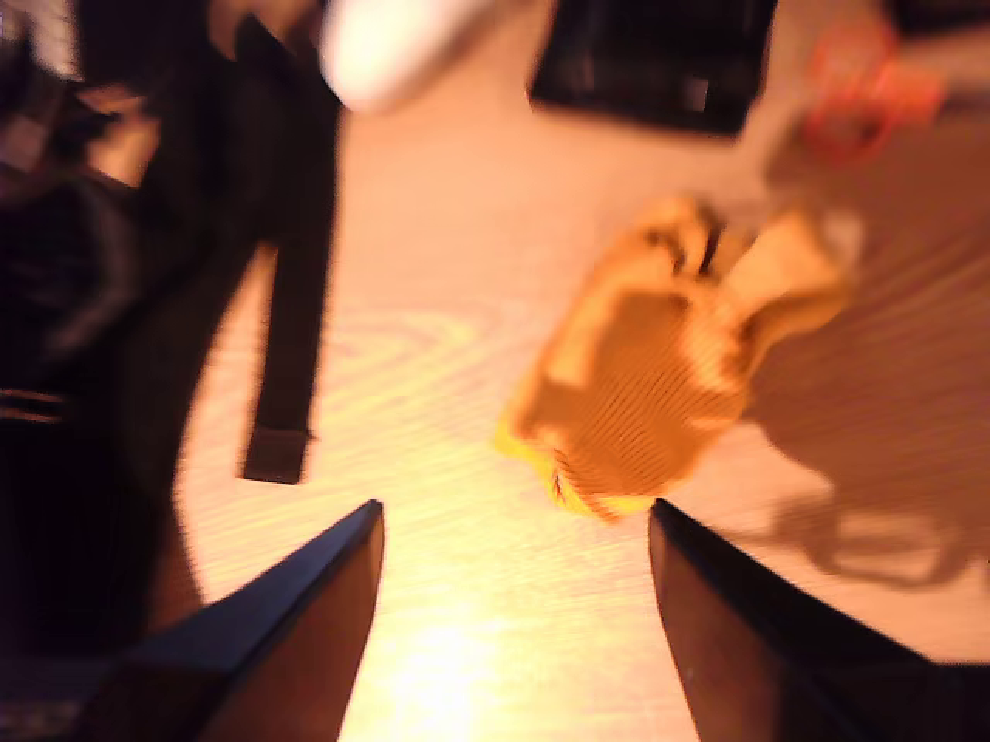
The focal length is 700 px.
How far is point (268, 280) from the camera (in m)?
0.304
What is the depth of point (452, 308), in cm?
28.9
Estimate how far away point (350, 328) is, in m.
0.295
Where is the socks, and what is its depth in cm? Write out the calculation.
Pixel: (665, 371)
Endpoints: (593, 270), (743, 411)
Apparent size = √((743 − 593)² + (411 − 270)²) = 206 px
True size ≈ 7.2 cm
Depth = focal length × true size / apparent size = 700 × 7.2 / 206 = 24.5 cm
